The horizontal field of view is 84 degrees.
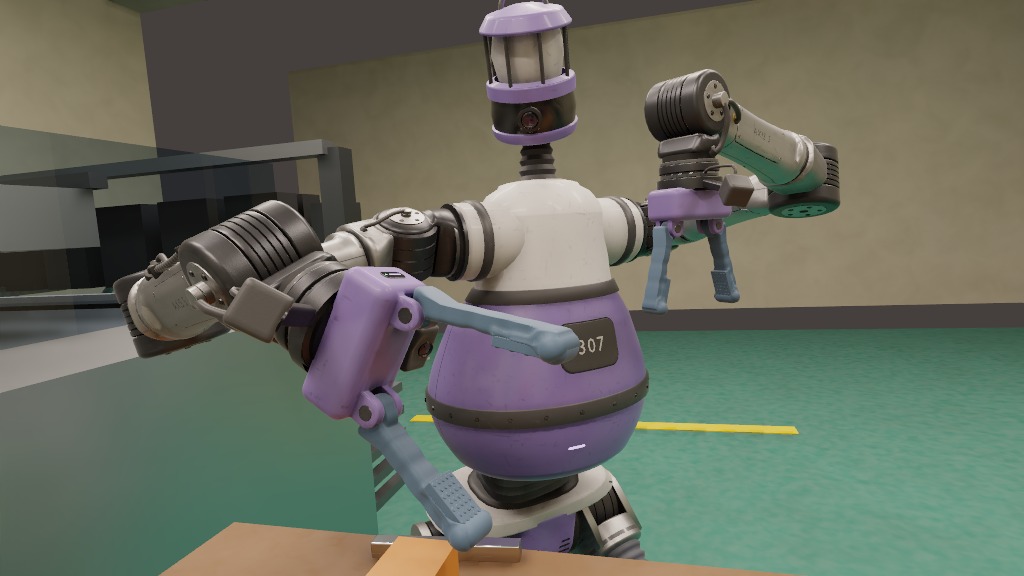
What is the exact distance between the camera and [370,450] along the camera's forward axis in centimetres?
173.6

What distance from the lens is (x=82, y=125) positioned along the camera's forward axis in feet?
15.68

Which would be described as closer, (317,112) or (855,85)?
(855,85)

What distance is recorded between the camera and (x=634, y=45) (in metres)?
6.67

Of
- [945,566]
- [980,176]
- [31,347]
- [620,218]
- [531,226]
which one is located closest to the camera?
[531,226]

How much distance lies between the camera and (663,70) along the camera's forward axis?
21.702ft

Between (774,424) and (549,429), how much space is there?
250.6 centimetres

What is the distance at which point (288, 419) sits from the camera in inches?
53.85

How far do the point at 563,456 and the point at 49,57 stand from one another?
5.66m

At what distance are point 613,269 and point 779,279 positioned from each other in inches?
74.89

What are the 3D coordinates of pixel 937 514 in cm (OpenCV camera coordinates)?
(151.5, 80.6, 201.6)

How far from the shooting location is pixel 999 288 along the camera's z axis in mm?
6010

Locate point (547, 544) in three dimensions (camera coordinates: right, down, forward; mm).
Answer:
(68, 492, 1086)

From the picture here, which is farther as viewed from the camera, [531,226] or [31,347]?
[31,347]

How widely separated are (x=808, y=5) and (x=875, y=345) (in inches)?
153.91

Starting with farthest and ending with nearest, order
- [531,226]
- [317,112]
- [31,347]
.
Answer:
[317,112] > [31,347] > [531,226]

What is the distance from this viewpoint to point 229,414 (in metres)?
1.19

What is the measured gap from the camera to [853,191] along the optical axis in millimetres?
6256

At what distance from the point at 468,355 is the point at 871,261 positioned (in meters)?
6.75

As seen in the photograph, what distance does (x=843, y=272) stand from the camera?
251.02 inches

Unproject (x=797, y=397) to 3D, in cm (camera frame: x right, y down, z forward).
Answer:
(169.9, 65.2, 337.0)

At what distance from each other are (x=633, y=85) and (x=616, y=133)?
1.901ft

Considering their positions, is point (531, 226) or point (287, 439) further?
point (287, 439)
